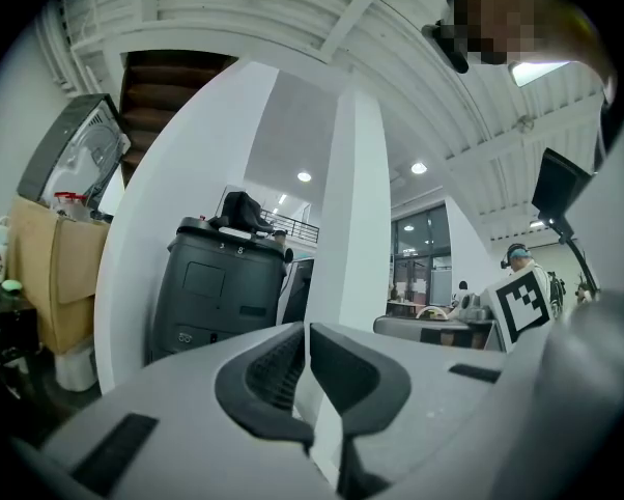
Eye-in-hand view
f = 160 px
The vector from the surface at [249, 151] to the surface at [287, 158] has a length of 2.7m.
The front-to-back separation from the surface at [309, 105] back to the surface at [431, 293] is 1.4m.
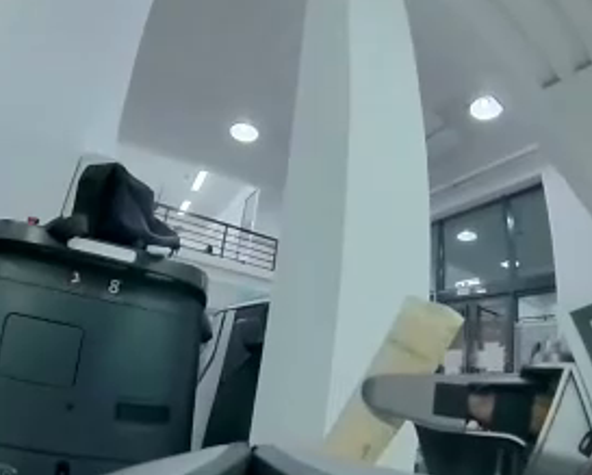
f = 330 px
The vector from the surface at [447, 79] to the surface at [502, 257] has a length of 3.3m.
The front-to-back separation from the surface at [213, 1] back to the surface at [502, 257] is 1.8m.
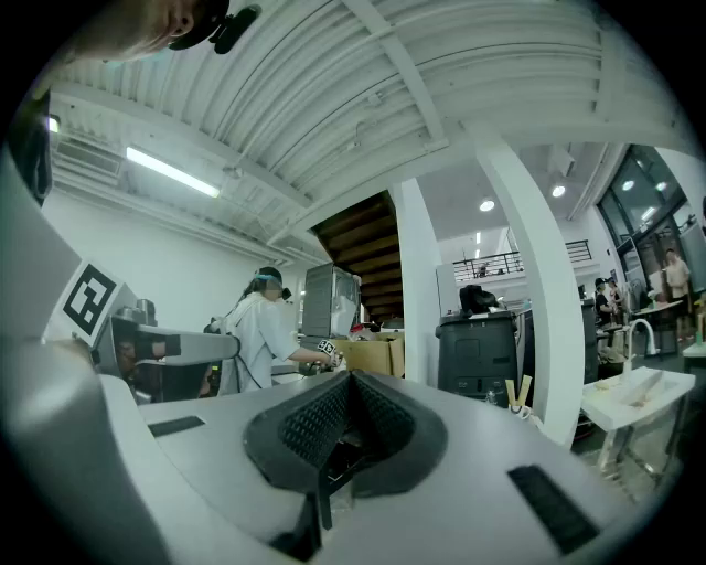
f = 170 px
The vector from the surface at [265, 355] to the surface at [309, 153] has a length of 1.8m.
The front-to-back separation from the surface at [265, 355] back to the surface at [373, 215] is 1.3m.
